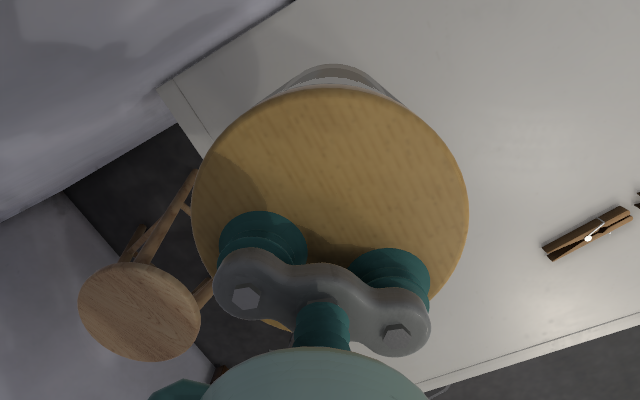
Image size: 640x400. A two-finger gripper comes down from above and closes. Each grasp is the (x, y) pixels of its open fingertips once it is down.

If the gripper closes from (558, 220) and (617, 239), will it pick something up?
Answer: Yes

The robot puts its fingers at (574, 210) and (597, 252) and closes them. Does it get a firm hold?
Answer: Yes

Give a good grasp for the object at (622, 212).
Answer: [[575, 218], [592, 247]]

